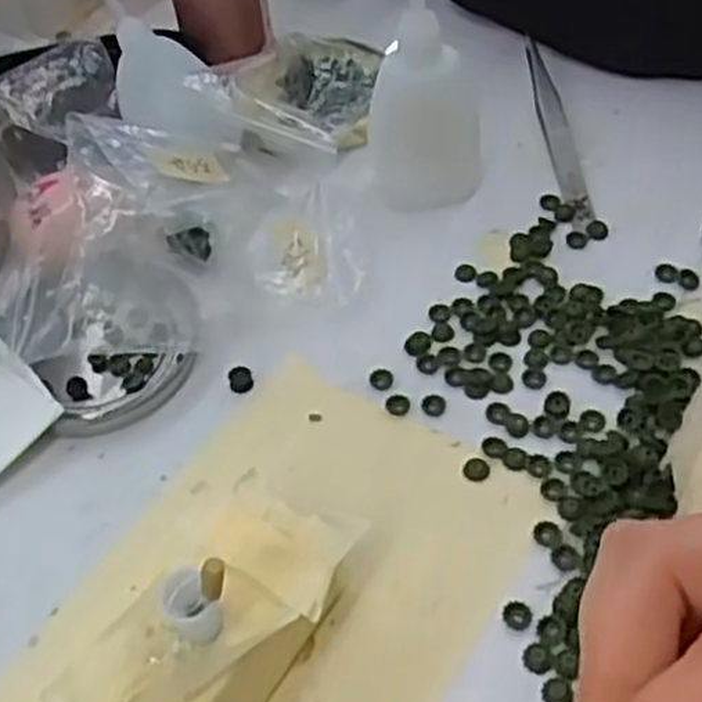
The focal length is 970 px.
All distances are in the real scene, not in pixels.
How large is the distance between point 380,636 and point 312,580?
0.119ft

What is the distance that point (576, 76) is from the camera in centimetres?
44.9

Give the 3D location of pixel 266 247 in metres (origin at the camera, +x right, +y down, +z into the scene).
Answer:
(-0.034, -0.042, 0.386)

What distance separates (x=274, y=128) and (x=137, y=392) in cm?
12.2

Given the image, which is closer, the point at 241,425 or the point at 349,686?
the point at 349,686

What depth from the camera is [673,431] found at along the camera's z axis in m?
0.316

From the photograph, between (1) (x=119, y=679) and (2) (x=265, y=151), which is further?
(2) (x=265, y=151)

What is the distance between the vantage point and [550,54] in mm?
457

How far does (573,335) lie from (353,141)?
0.454 feet

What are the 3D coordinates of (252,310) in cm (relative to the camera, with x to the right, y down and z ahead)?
(-3.7, -1.5, 36.1)

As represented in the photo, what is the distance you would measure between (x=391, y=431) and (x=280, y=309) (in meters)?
0.067

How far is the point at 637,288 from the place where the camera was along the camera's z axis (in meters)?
0.356

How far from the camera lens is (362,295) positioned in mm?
360

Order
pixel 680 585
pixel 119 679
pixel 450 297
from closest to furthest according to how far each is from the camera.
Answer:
1. pixel 680 585
2. pixel 119 679
3. pixel 450 297

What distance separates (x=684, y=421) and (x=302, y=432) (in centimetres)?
12.5

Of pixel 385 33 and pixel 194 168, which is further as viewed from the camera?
pixel 385 33

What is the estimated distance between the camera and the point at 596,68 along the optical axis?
1.471 feet

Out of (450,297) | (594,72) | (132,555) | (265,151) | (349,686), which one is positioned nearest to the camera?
(349,686)

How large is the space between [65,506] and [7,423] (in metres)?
0.037

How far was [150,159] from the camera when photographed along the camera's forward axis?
1.205 ft

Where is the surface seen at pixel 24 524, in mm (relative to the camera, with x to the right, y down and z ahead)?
(-106, 56, 319)

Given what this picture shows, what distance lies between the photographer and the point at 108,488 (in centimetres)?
32.6

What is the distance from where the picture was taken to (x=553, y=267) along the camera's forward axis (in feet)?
1.207
